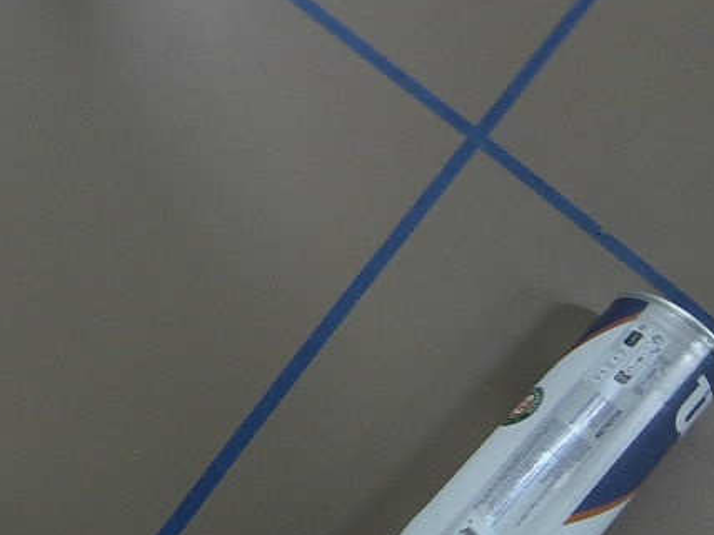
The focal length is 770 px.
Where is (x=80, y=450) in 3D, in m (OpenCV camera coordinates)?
(-0.156, 0.104, 0.433)

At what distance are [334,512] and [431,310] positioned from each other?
0.434 ft

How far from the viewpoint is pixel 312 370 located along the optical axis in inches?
18.34

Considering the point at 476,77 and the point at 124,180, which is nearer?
the point at 124,180

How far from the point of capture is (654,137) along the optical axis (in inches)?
21.06

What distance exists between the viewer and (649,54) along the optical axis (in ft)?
1.791

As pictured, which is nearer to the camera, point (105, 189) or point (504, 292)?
point (105, 189)

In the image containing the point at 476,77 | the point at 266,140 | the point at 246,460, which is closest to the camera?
the point at 246,460

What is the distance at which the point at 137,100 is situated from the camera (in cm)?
47.2

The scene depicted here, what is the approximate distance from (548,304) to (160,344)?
24.1 centimetres

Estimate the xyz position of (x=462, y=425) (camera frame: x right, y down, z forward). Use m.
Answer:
(0.063, 0.095, 0.479)

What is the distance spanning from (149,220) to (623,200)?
12.07 inches

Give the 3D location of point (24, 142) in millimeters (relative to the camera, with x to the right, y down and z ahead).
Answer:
(-202, -76, 454)

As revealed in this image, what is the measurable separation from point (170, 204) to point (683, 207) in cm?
33.5

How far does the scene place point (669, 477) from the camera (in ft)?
1.633

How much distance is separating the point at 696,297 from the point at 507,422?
17.1cm

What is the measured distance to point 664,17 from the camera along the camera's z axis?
0.553 meters

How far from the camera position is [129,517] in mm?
433

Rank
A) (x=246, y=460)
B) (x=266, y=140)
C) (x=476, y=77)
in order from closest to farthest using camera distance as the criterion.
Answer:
(x=246, y=460), (x=266, y=140), (x=476, y=77)

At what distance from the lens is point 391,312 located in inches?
18.93

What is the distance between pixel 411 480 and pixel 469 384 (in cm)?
6.8

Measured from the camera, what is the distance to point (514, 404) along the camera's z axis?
1.599 ft
